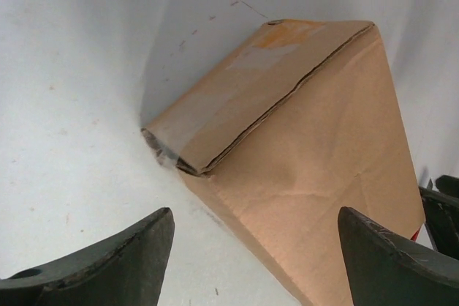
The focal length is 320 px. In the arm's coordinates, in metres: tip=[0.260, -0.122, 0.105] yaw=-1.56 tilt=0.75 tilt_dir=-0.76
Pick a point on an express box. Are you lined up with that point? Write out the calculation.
Express box: at (300, 138)
Spot straight below the gripper: (254, 213)
Gap right in the image ≈ 0.024 m
Gap up in the image ≈ 0.034 m
Image right, in the arm's axes = (cos(yaw), sin(yaw)) = (cos(-1.56), sin(-1.56)) = (0.011, -1.000)
Image up, in the arm's axes = (-sin(yaw), cos(yaw)) = (1.000, 0.011)
Move = gap right * image right + gap up * image up = 0.024 * (0.011, -1.000) + 0.034 * (1.000, 0.011) = (0.034, -0.024) m
Goal = tip + move = (0.260, -0.122) + (0.034, -0.024) = (0.294, -0.146) m
Distance to move = sqrt(0.034^2 + (-0.024)^2) = 0.042 m
Lined up (within 0.02 m)? 0.042 >= 0.02, so no
